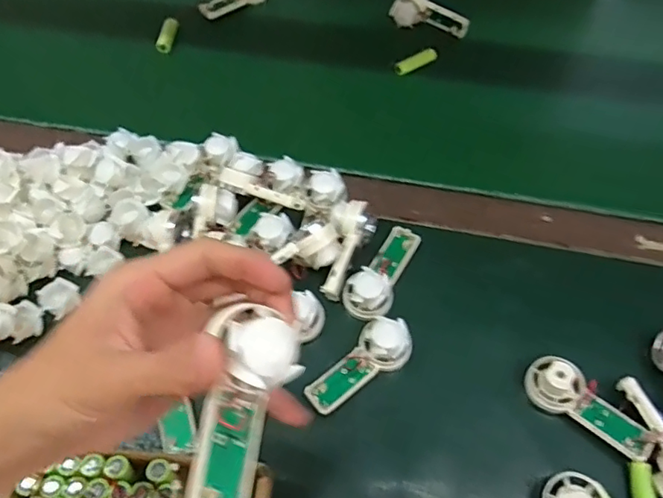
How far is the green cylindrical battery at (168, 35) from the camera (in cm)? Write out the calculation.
Edges: (173, 17), (161, 53)
True size ≈ 4.5 cm
Apparent size = √((173 - 161)² + (53 - 17)²) = 38 px
Focal length ≈ 540 px
Depth = focal length · true size / apparent size = 540 · 4.5 / 38 = 63.9 cm
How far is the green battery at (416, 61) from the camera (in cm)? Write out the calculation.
Edges: (395, 71), (436, 51)
True size ≈ 5.4 cm
Apparent size = √((436 - 395)² + (71 - 51)²) = 46 px
Depth = focal length · true size / apparent size = 540 · 5.4 / 46 = 63.4 cm
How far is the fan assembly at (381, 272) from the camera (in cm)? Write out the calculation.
Edges: (399, 226), (356, 318)
True size ≈ 8.7 cm
Apparent size = √((399 - 356)² + (318 - 226)²) = 102 px
Depth = focal length · true size / apparent size = 540 · 8.7 / 102 = 46.1 cm
